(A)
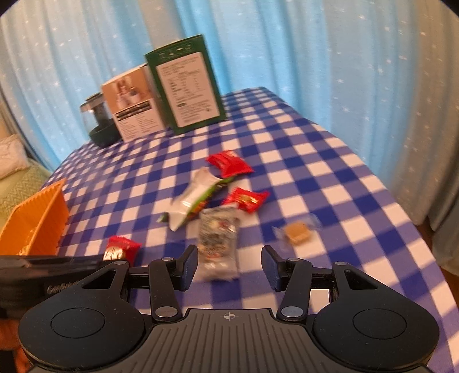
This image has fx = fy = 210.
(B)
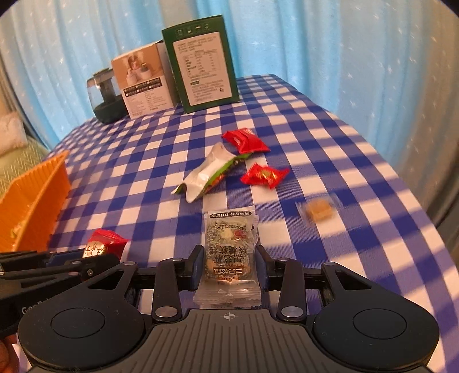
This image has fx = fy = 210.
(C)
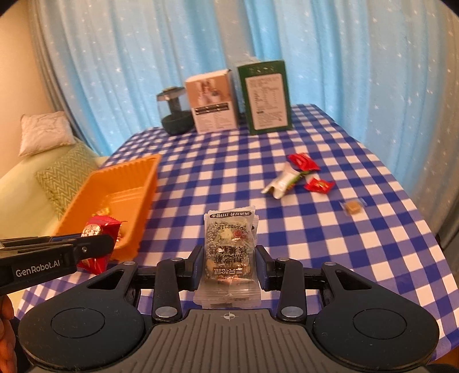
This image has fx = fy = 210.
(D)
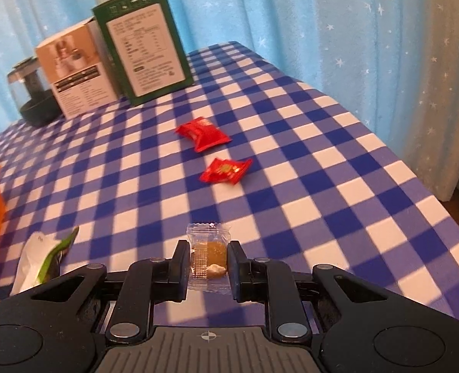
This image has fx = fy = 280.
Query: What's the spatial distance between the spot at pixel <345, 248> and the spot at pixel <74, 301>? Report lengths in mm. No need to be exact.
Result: 200 millimetres
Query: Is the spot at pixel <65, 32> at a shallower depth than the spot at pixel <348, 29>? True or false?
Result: true
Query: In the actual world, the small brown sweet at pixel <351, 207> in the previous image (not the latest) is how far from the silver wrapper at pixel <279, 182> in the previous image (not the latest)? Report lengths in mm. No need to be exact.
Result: 134 millimetres
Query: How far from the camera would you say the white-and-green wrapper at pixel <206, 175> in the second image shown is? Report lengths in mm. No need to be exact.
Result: 245 millimetres
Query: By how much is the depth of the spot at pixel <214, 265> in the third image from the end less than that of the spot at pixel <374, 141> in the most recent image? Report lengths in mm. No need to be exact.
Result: 158 millimetres
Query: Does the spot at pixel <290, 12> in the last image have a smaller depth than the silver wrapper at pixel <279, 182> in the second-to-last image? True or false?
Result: false
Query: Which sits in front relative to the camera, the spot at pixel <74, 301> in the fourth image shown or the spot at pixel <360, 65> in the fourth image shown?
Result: the spot at pixel <74, 301> in the fourth image shown
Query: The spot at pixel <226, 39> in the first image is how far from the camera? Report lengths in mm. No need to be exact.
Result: 551 millimetres
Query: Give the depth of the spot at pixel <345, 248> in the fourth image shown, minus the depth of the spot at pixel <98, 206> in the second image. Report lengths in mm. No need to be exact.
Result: -67 millimetres
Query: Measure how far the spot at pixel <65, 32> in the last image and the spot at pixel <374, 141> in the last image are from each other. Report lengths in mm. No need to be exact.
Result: 580 millimetres
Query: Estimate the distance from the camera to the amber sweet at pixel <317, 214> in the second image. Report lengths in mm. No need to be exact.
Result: 194 millimetres
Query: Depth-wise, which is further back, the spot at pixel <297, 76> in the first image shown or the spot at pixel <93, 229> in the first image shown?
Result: the spot at pixel <297, 76> in the first image shown
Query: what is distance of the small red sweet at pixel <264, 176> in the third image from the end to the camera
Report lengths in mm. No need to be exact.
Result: 233 millimetres
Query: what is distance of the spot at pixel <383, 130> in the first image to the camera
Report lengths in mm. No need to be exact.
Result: 678 millimetres
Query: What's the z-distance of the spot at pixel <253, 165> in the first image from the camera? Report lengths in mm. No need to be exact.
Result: 314 millimetres
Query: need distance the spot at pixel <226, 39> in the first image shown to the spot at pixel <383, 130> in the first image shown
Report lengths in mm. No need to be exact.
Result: 689 millimetres
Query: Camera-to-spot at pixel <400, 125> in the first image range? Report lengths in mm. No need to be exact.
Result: 662 millimetres
